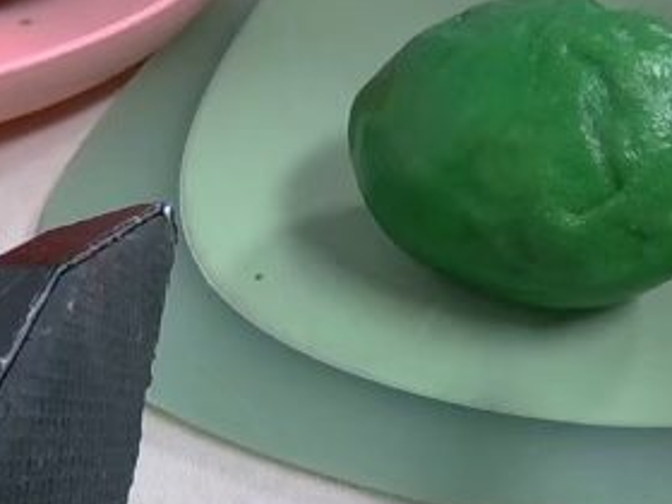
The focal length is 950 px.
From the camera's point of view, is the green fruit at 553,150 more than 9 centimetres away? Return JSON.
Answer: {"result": true}
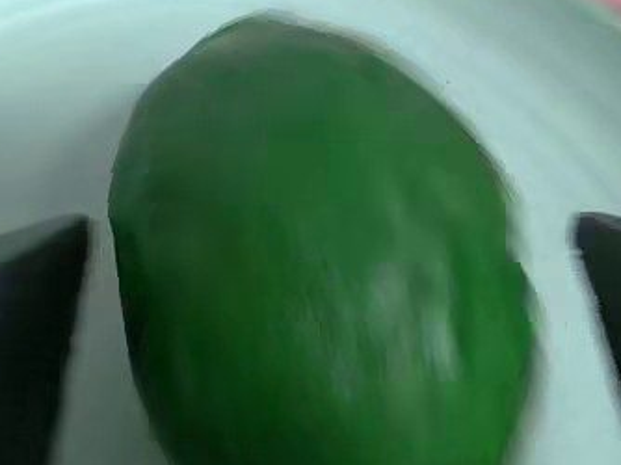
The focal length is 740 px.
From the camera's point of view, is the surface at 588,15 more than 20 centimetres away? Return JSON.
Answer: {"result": false}
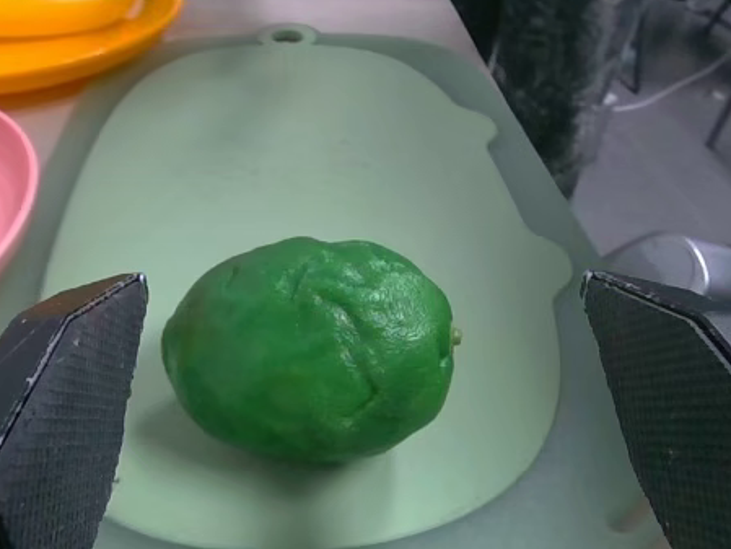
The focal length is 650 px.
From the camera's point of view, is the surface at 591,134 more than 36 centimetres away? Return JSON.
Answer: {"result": true}
